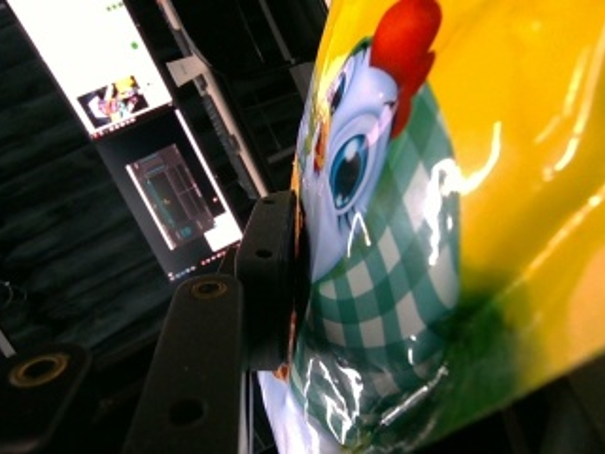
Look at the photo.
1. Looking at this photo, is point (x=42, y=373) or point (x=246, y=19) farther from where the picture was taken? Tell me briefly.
Point (x=246, y=19) is farther.
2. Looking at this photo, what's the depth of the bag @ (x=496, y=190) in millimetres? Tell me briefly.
It's roughly 49 mm from the lens.
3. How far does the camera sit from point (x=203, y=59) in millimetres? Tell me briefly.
1171 mm from the camera.
